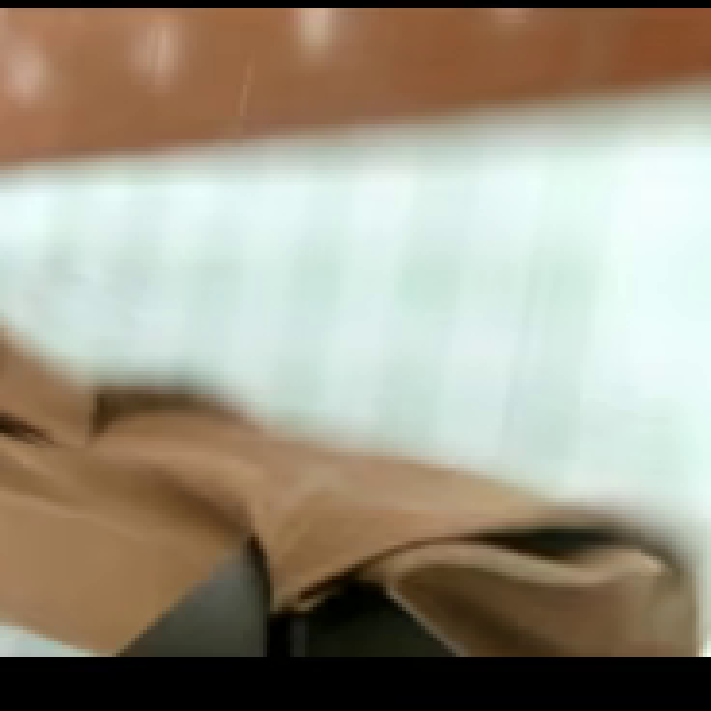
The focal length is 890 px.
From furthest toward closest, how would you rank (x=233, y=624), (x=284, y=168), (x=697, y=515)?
(x=284, y=168) → (x=697, y=515) → (x=233, y=624)

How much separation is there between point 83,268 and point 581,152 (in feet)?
1.213

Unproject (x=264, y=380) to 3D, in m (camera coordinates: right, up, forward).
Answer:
(-0.060, -0.017, 0.583)

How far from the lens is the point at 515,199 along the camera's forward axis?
1.763 ft

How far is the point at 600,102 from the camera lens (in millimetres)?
534

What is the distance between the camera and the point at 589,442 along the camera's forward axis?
0.494 meters

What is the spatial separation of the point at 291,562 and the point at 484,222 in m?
0.398

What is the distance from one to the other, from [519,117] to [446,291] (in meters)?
0.114

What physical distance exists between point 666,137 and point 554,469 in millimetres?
196

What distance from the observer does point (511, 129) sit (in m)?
0.556

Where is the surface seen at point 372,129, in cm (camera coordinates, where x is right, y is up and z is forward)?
(1.1, 15.1, 59.9)

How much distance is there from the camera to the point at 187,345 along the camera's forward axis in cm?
61.3

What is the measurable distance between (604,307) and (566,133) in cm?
11.3

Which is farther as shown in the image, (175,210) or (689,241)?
(175,210)

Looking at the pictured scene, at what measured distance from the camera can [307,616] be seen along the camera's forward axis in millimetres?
159

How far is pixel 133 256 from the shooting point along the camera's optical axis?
0.651 m

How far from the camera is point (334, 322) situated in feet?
1.873

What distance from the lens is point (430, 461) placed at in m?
0.523

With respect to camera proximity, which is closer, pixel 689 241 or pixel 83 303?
pixel 689 241

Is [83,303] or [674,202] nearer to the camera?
[674,202]

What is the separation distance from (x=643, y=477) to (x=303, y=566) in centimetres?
34.9

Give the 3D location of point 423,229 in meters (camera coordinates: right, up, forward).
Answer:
(0.041, 0.078, 0.558)

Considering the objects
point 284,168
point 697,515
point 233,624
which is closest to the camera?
point 233,624
